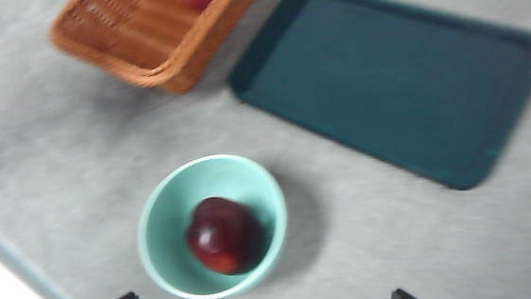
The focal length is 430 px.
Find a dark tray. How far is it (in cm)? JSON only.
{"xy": [400, 79], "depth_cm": 39.7}
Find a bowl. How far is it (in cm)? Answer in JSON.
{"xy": [158, 242], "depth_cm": 35.3}
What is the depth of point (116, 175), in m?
0.453
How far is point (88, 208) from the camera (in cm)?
44.7
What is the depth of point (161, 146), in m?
0.452
